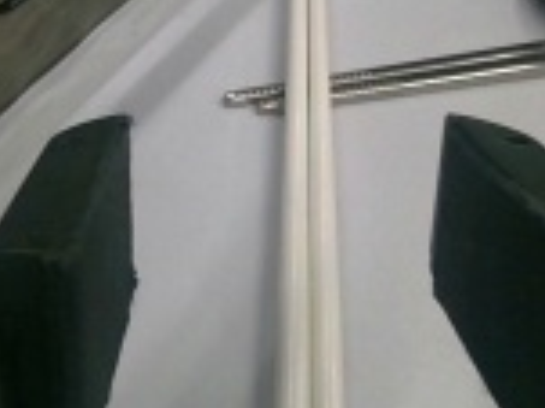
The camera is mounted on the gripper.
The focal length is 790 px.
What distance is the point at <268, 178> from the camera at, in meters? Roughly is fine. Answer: about 0.19 meters
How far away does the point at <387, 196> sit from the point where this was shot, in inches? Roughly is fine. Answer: about 8 inches
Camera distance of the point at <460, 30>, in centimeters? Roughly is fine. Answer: about 23 centimeters
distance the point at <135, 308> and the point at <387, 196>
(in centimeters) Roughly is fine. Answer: about 7 centimeters
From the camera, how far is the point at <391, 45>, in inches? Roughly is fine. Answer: about 9 inches
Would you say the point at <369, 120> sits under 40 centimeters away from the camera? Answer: yes
